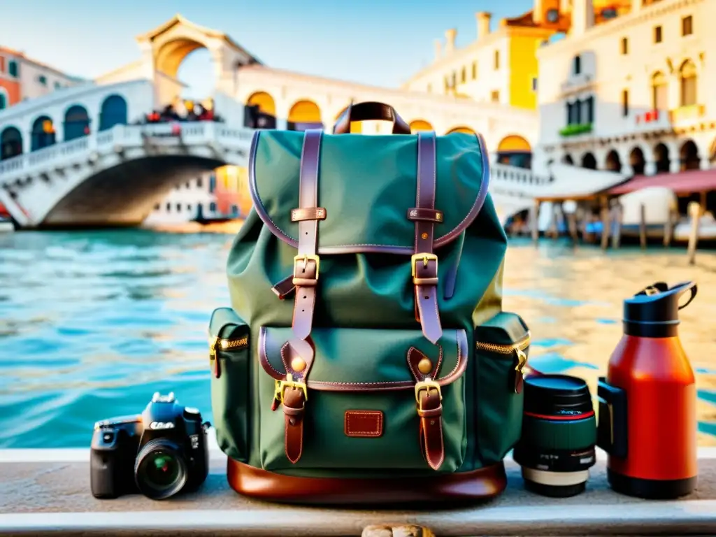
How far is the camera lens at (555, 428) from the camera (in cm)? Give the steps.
Edges: (555, 373), (555, 496)
Physical size across the view ≈ 20.5 cm
Size in the image = 496 − 373 = 123 px
Focal length ≈ 760 px
Distance = focal length × physical size ÷ size in the image = 760 × 20.5 ÷ 123 = 126.7 cm
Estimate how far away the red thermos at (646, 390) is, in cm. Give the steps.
Edges: (647, 286), (646, 498)
Physical size across the view ≈ 34.6 cm
Size in the image = √((647 − 646)² + (498 − 286)²) = 212 px
Distance = focal length × physical size ÷ size in the image = 760 × 34.6 ÷ 212 = 124.0 cm
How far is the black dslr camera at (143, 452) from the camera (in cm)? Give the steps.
Edges: (90, 450), (208, 451)
Physical size across the view ≈ 19.9 cm
Size in the image = √((208 − 90)² + (451 − 450)²) = 118 px
Distance = focal length × physical size ÷ size in the image = 760 × 19.9 ÷ 118 = 128.2 cm
